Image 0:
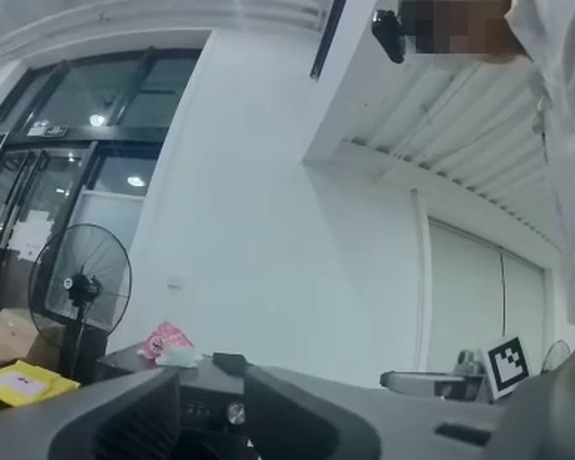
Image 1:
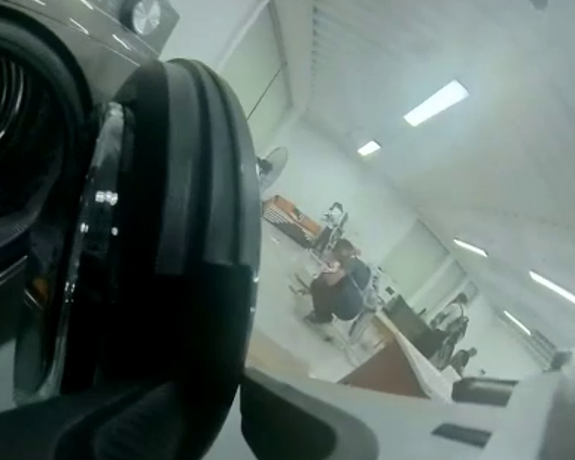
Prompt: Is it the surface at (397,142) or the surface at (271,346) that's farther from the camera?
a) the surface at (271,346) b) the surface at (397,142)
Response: b

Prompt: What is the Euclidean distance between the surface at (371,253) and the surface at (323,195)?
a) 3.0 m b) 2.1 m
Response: b

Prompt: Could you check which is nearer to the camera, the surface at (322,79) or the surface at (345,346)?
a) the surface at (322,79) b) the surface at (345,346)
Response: b

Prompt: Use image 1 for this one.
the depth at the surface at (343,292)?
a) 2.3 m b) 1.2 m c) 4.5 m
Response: a

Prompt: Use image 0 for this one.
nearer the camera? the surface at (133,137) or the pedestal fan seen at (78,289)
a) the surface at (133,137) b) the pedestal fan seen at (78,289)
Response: b

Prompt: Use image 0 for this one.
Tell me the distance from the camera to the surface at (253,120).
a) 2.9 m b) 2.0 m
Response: b

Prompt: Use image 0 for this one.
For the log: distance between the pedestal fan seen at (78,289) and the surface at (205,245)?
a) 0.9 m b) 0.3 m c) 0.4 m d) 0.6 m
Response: a

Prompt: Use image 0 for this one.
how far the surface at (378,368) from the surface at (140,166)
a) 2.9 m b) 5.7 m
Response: a

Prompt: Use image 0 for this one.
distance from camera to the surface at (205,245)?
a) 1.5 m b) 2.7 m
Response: a

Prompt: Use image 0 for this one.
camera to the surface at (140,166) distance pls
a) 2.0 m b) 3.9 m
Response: a

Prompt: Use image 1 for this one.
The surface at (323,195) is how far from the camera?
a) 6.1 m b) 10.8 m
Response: a

